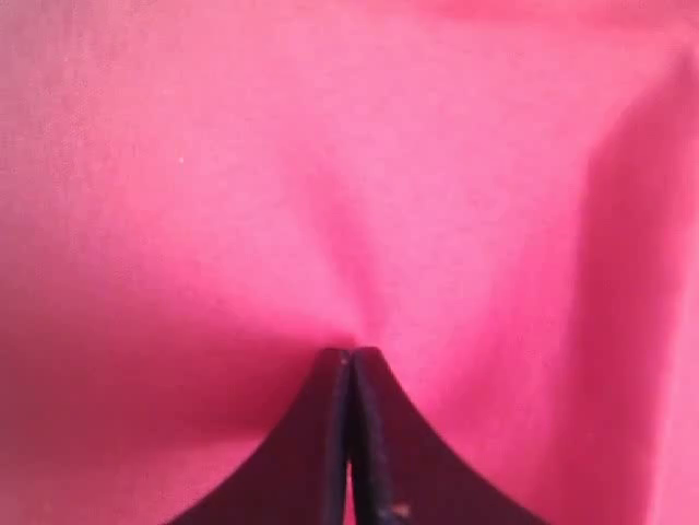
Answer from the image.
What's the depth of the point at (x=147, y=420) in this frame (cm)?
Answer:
around 11.0 centimeters
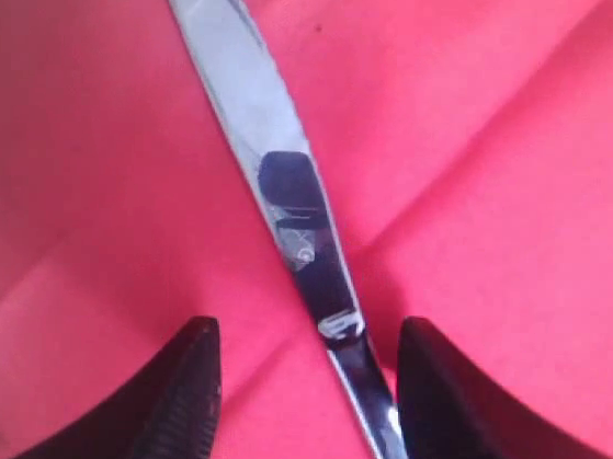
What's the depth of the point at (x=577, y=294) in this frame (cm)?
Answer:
around 11.9 centimeters
